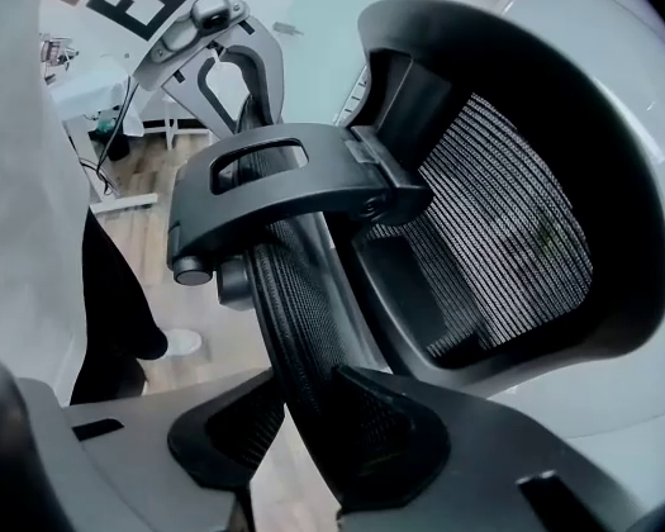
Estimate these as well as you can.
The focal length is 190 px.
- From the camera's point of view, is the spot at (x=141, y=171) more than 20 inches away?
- Yes
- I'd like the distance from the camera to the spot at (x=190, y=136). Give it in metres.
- 1.150 metres
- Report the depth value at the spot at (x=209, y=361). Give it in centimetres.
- 64.7 centimetres
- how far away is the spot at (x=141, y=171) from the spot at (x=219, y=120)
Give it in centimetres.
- 144.6 centimetres
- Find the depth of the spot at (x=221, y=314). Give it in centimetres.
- 75.8 centimetres
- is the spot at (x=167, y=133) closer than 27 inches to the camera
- No
